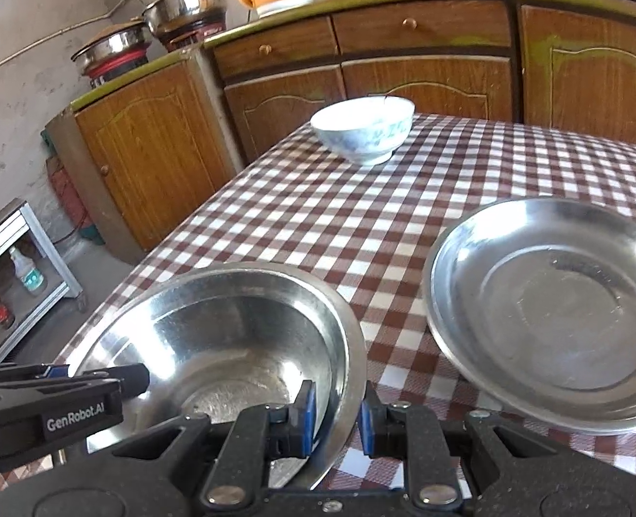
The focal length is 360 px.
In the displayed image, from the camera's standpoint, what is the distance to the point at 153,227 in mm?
1098

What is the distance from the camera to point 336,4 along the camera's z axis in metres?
0.632

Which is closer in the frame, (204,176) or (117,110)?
(117,110)

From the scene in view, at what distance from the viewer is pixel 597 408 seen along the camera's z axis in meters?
0.141

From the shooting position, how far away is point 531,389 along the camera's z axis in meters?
0.172

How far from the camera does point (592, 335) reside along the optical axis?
184 mm

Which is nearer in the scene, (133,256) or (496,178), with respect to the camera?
(496,178)

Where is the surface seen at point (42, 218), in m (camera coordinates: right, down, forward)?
(-1.434, -0.260, 1.475)

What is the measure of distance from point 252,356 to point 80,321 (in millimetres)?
1287

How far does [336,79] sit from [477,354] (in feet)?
2.406

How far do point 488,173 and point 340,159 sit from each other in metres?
0.196

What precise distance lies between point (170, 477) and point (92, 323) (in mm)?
325

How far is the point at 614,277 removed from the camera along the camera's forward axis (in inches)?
8.22

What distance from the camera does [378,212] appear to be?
351 millimetres

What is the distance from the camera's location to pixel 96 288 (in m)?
1.285

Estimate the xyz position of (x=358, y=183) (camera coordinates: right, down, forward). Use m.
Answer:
(0.046, -0.087, 0.409)

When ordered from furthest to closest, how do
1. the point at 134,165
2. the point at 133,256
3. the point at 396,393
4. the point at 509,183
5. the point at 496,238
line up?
the point at 133,256 → the point at 134,165 → the point at 509,183 → the point at 496,238 → the point at 396,393

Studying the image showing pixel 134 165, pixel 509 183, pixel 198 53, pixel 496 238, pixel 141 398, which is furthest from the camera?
pixel 134 165

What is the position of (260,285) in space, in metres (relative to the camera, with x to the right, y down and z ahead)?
(-0.030, 0.014, 0.187)

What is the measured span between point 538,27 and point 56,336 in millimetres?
1689

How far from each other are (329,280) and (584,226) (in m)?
0.224

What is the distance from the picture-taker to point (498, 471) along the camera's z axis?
0.178 feet

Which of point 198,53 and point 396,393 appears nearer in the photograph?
point 396,393
